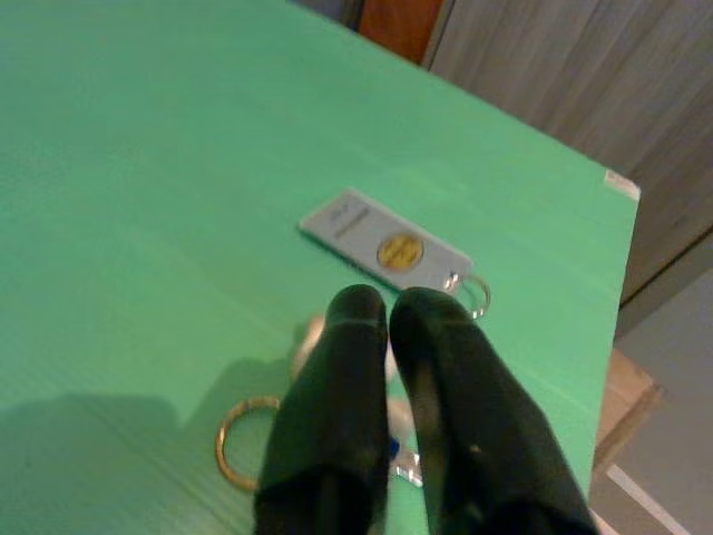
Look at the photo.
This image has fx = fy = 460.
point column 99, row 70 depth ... 27.7 cm
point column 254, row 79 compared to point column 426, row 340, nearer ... point column 426, row 340
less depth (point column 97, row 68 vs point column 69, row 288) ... point column 69, row 288
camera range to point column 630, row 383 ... 28.0 cm
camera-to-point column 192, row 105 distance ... 27.5 cm
